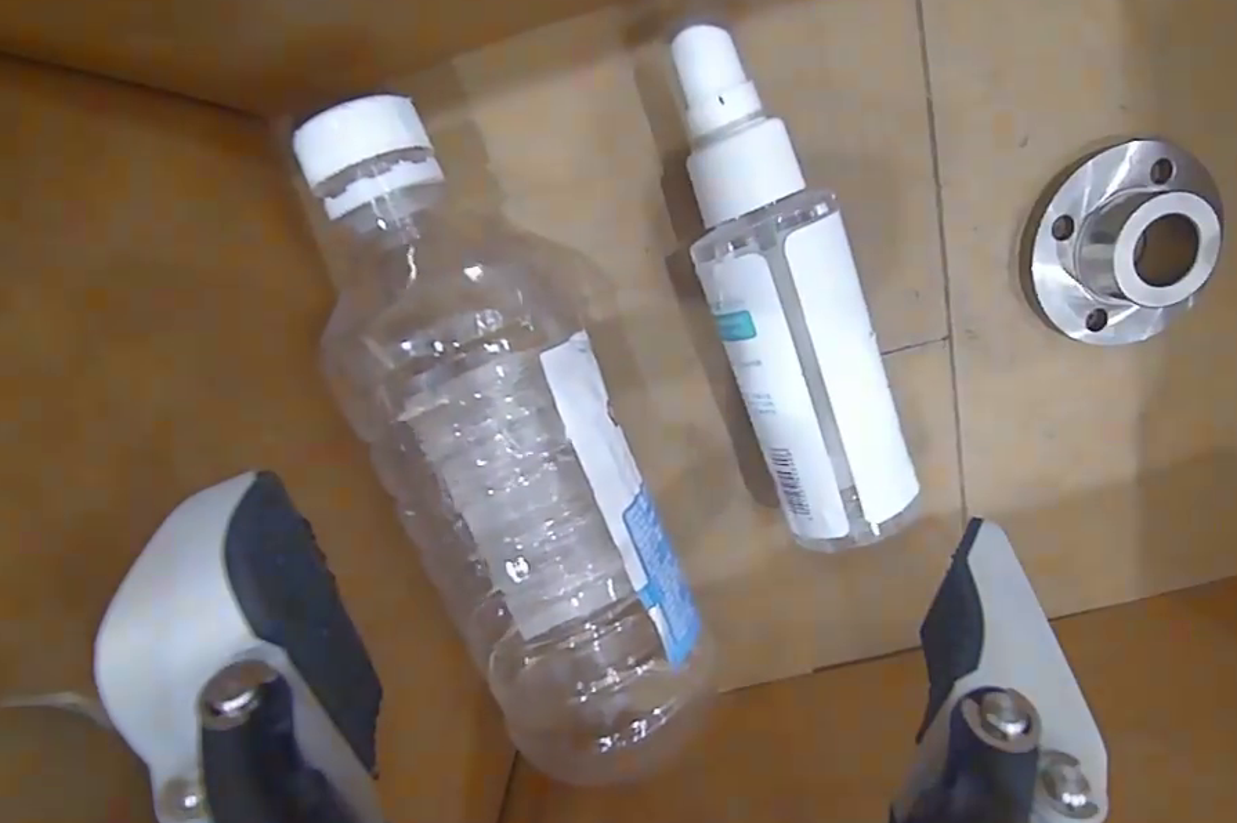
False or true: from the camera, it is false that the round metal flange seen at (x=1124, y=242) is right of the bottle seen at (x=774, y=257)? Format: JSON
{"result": "false"}
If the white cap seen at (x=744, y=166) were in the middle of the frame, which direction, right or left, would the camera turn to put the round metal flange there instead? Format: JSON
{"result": "right"}
